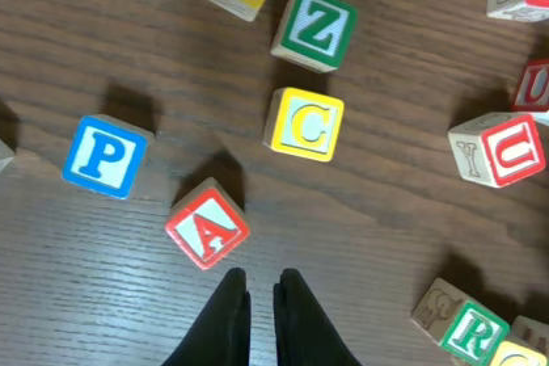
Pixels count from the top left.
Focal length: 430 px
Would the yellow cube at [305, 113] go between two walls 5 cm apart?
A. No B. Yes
B
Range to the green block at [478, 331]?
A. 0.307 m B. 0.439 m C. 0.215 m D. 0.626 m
C
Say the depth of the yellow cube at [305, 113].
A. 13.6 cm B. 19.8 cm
B
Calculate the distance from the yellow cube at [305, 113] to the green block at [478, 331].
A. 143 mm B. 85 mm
A
